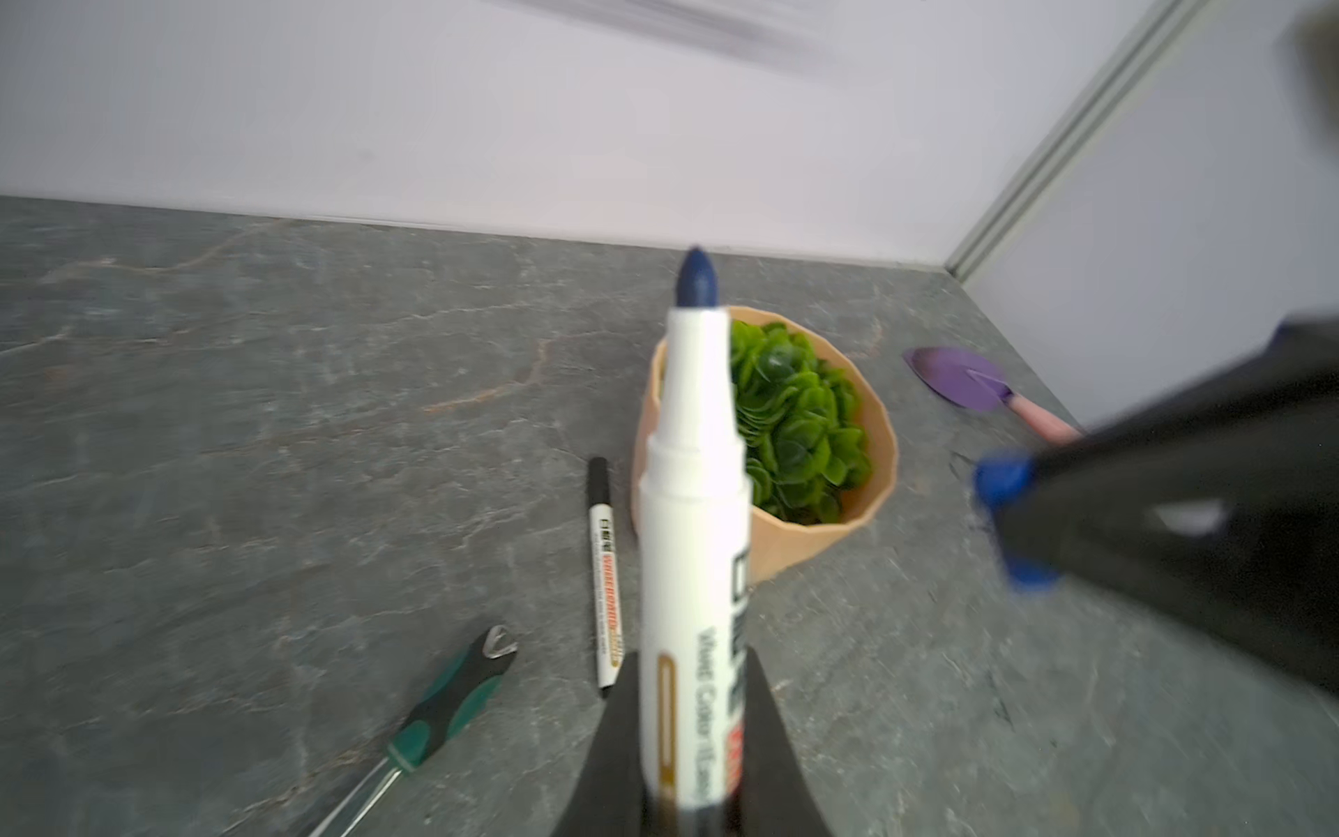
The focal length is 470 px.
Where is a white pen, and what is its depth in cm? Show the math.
Position in the image: (696, 508)
Edges: (638, 542), (750, 542)
Span in the image = 750 - 638 = 112 px
Real span: about 1.2 cm
Distance = focal length * real span / span in the image = 470 * 1.2 / 112 = 5.0 cm
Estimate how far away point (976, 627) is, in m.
0.352
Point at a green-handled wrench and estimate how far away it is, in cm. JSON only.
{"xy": [448, 703], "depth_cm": 21.8}
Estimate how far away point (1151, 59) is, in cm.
54.0
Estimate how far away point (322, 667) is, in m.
0.225
